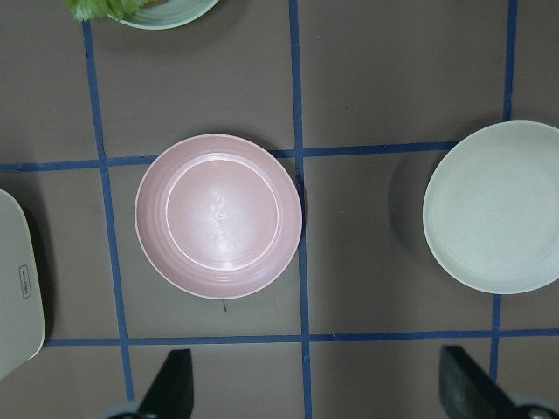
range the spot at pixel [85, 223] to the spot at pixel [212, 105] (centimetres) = 22.6
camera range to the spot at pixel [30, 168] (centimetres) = 51.2
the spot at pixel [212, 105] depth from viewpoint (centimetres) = 48.8
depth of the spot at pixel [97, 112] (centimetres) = 49.6
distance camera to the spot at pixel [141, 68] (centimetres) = 48.4
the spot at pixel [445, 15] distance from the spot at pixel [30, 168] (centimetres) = 53.4
